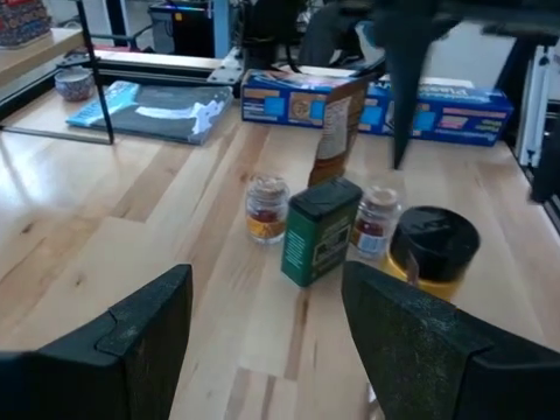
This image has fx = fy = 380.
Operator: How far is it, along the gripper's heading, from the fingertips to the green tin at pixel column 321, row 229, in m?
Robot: 0.168 metres
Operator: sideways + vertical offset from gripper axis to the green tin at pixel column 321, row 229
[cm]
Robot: 5.9 centimetres right and 5.3 centimetres down
